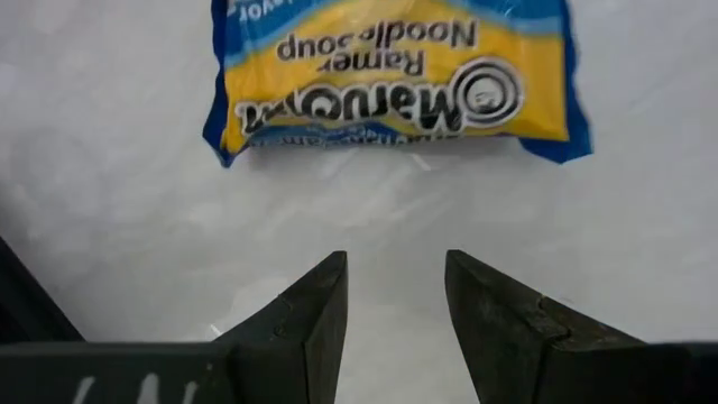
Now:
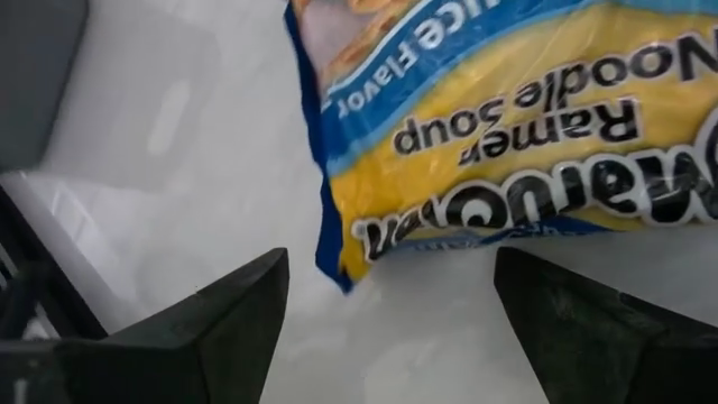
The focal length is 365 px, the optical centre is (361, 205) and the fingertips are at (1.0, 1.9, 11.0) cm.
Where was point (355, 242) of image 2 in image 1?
[235, 119]
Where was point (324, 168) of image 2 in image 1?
[222, 60]
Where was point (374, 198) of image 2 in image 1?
[255, 88]
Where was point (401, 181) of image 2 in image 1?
[276, 79]
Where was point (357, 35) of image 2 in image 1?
out of view
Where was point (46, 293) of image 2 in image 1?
out of view
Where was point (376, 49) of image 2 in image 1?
out of view
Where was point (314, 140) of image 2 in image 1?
[217, 38]
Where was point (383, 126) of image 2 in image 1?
[271, 35]
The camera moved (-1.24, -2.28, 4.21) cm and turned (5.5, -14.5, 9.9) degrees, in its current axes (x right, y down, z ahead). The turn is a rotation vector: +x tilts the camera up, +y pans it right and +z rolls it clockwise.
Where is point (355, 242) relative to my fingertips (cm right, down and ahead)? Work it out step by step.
Match in image 1: (235, 119)
Lens distortion: small
Without the rotation = (235, 119) rotated by (-5.5, 14.5, -9.9) degrees = (324, 173)
Shift in y = 173 - 242 = -69 px
Pixels from centre = 173 - 205 = -32 px
Depth = (focal length · move down - pixels from centre · move ahead) / shift = (365 · (-2.28) - (-32) · 4.21) / (-69) = (-832.2 - (-134.72)) / (-69) = -697.48 / (-69) = 10.1 cm
Right of the camera = (x - centre x) · depth / focal length = (355 - 361) · 10.1 / 365 = -0.2 cm
Down from the camera = (y - centre y) · depth / focal length = (242 - 205) · 10.1 / 365 = 1.0 cm
Offset = (right, down, depth) - fingertips = (-0.2, 1.0, 10.1) - (1.0, 1.9, 11.0) = (-1.2, -0.9, -0.9) cm
Between the fingers? maybe
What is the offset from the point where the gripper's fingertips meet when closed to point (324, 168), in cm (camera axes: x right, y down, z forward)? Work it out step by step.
Match in image 1: (222, 60)
Lens distortion: small
Without the rotation = (222, 60) rotated by (-5.5, 14.5, -9.9) degrees = (305, 123)
Shift in y = 123 - 168 = -45 px
Pixels from centre = 123 - 205 = -82 px
Depth = (focal length · move down - pixels from centre · move ahead) / shift = (365 · (-2.28) - (-82) · 4.21) / (-45) = (-832.2 - (-345.22)) / (-45) = -486.98 / (-45) = 10.8 cm
Right of the camera = (x - centre x) · depth / focal length = (324 - 361) · 10.8 / 365 = -1.1 cm
Down from the camera = (y - centre y) · depth / focal length = (168 - 205) · 10.8 / 365 = -1.1 cm
Offset = (right, down, depth) - fingertips = (-1.1, -1.1, 10.8) - (1.0, 1.9, 11.0) = (-2.1, -3.0, -0.2) cm
Between the fingers? no
